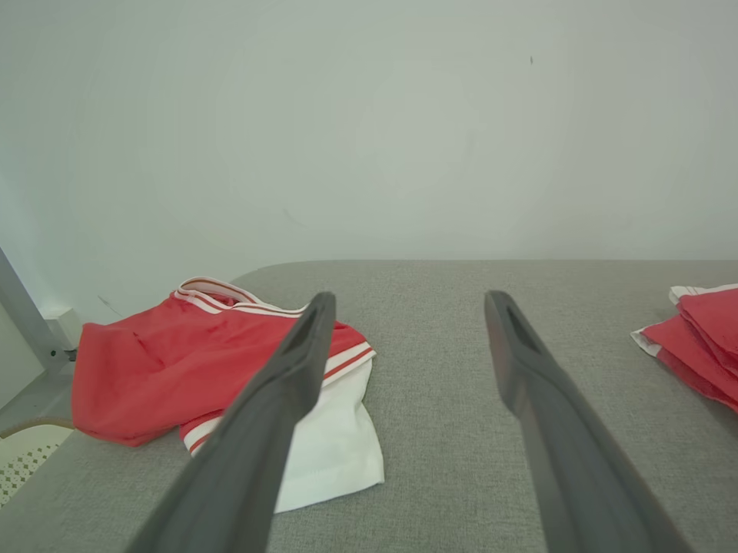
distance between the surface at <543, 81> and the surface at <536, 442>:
598 mm
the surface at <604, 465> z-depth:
56 mm
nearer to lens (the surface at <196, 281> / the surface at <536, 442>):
The surface at <536, 442>
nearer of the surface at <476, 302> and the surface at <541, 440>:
The surface at <541, 440>
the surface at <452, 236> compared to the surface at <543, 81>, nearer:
The surface at <543, 81>
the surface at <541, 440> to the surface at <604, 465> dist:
13 mm
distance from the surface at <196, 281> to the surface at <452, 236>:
407 mm
